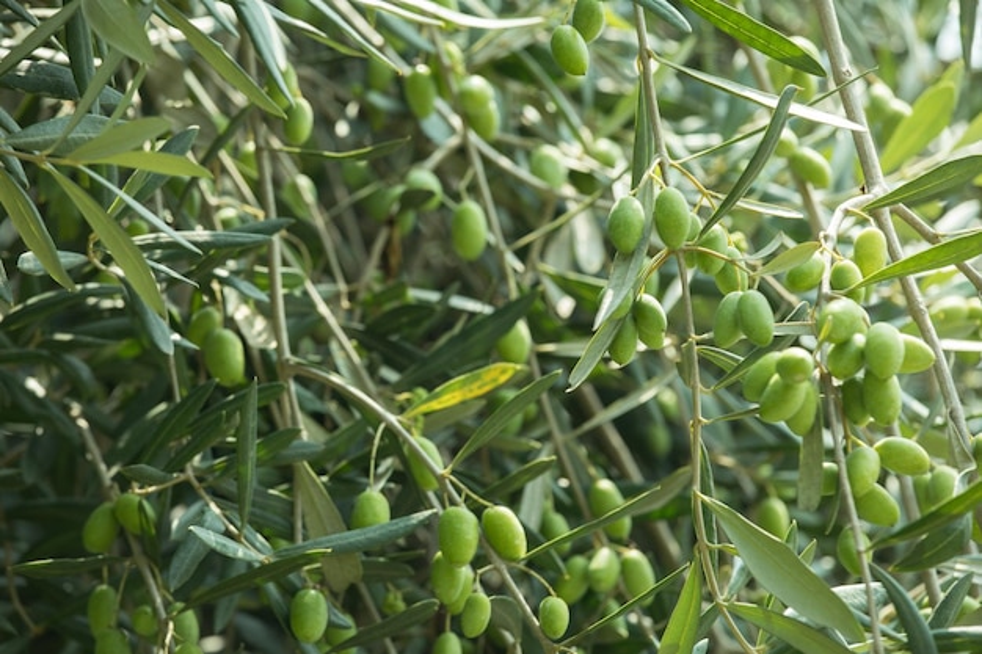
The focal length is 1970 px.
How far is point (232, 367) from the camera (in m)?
0.745
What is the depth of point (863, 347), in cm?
56.9
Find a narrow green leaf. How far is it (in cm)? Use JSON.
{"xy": [764, 98], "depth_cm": 63.5}
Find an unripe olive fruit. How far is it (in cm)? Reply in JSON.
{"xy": [672, 217], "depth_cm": 59.6}
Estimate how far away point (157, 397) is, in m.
0.800
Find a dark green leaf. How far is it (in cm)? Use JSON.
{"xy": [785, 573], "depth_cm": 58.3}
